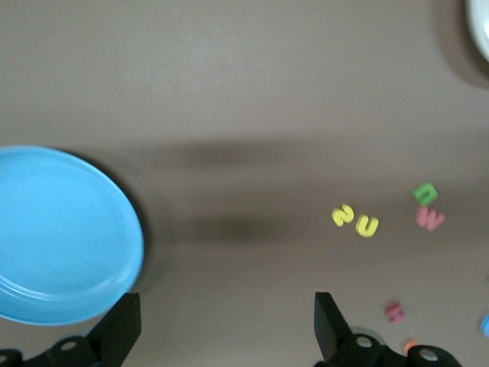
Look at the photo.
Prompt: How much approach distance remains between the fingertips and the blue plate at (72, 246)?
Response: Roughly 15.6 centimeters.

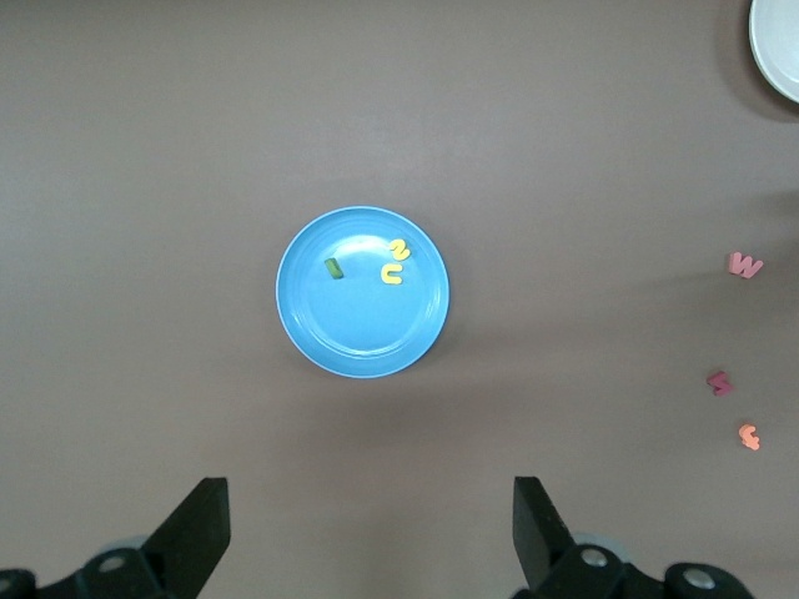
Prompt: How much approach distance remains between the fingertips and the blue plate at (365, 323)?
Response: Roughly 40.9 centimeters.

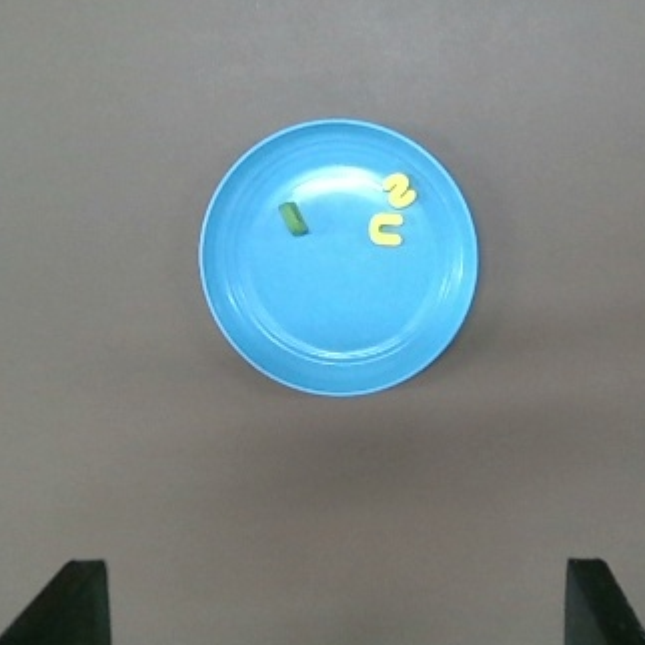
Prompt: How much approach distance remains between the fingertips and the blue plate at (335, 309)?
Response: Roughly 40.8 centimeters.

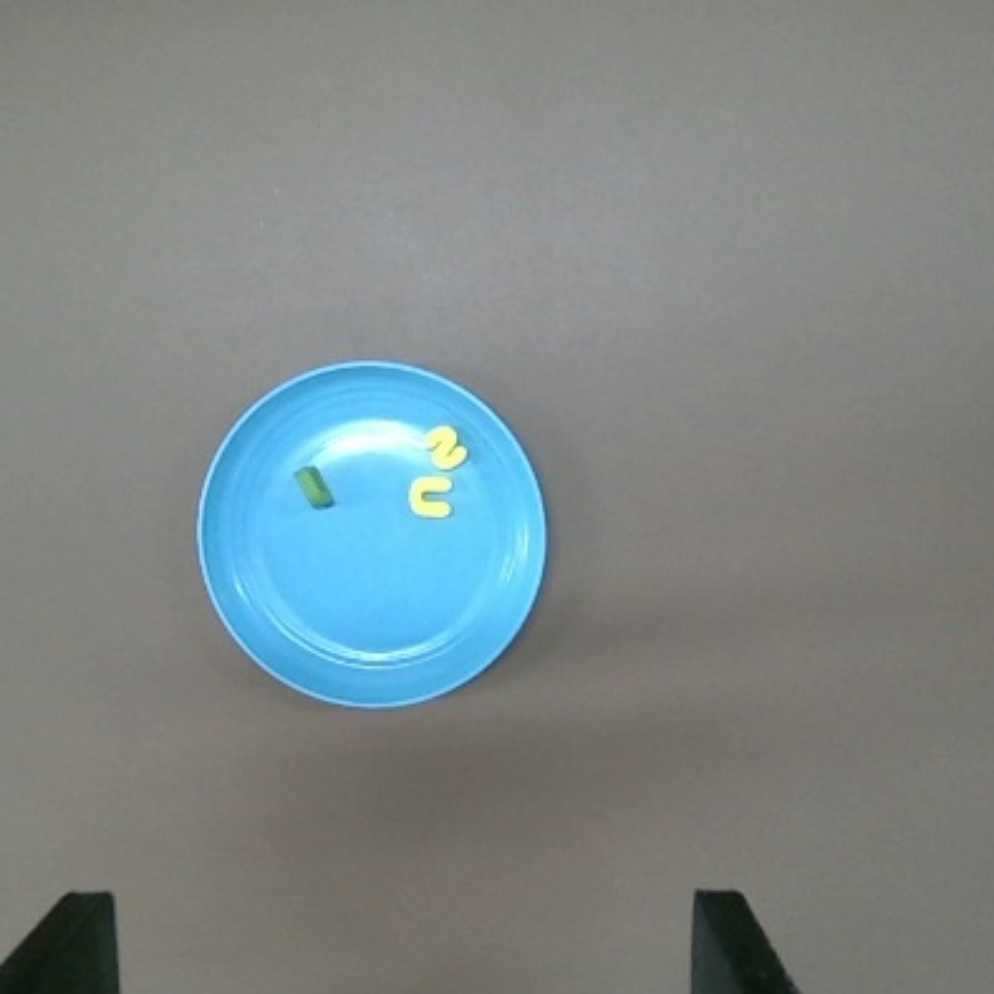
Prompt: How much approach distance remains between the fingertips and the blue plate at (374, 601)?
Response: Roughly 40.9 centimeters.

